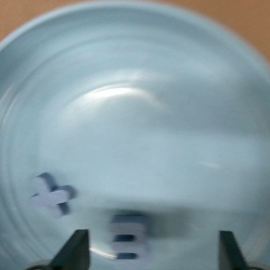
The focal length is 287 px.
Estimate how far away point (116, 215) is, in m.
0.184
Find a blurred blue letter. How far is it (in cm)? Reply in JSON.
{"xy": [130, 235], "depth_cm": 18.4}
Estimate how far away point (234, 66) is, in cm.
14.3
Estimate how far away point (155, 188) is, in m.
0.178
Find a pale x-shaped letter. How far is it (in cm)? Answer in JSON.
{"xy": [51, 197], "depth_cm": 17.6}
